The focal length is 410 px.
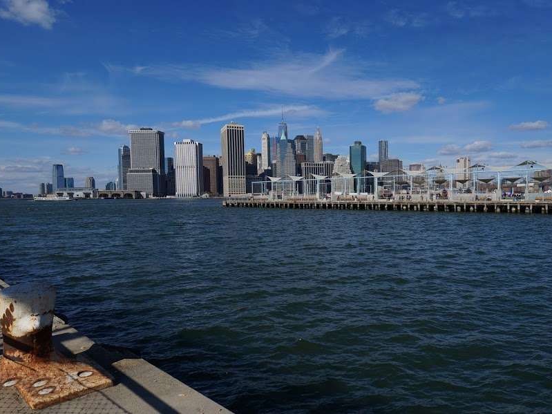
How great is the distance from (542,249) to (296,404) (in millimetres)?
25688

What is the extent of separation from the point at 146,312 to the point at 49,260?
49.3ft

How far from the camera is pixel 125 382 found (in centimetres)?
634

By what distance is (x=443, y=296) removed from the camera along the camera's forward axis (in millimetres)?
15811

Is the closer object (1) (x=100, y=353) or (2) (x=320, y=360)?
(1) (x=100, y=353)

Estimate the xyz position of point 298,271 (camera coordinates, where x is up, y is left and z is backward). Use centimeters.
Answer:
(-332, -113, -2092)

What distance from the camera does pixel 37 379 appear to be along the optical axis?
6.14 metres

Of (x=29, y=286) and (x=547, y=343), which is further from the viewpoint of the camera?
(x=547, y=343)

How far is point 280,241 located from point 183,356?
2389cm

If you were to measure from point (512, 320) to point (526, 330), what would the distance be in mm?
917

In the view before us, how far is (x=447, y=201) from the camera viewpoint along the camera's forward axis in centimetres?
7156

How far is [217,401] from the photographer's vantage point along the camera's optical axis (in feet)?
27.3

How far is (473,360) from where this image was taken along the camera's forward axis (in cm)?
1019

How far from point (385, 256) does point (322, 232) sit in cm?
1637

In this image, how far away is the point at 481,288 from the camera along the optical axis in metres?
17.1

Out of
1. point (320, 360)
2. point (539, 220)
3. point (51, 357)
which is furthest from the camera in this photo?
point (539, 220)

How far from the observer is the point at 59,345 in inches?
310

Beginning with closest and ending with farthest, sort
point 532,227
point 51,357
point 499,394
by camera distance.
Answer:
point 51,357 < point 499,394 < point 532,227

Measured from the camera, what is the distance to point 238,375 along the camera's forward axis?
31.2 ft

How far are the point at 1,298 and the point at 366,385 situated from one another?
7.30 metres

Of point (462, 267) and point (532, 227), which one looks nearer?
point (462, 267)

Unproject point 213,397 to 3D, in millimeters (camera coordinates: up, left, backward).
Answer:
(-3950, 1302, -8465)

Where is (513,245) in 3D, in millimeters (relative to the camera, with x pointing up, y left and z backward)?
(-2778, -16991, -29559)
